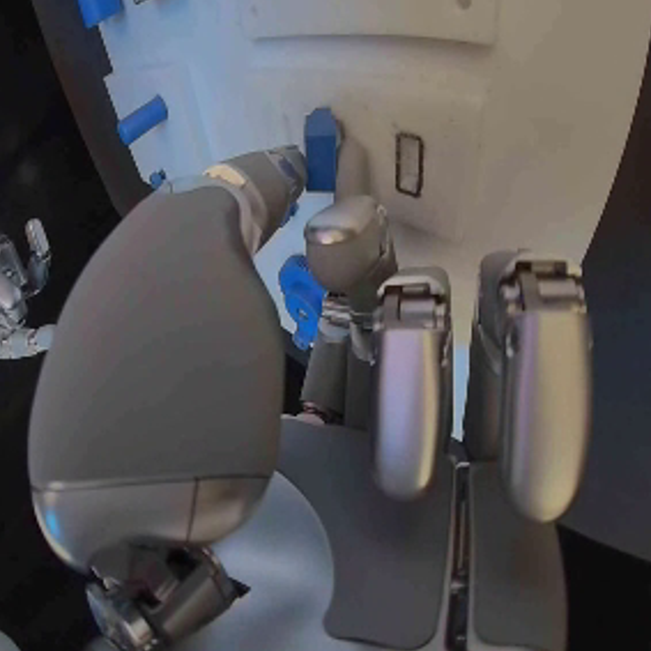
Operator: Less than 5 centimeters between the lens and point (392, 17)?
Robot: no
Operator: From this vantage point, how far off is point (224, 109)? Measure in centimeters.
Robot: The camera sees point (224, 109) at a depth of 17.3 centimeters.
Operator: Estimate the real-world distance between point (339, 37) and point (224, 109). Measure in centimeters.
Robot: The actual distance between point (339, 37) and point (224, 109) is close to 10.0 centimeters.
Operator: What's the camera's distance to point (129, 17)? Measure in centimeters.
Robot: The depth of point (129, 17) is 16.3 centimeters.
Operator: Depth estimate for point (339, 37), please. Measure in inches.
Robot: Point (339, 37) has a depth from the camera of 4.2 inches.
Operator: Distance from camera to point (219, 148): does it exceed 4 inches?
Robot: yes
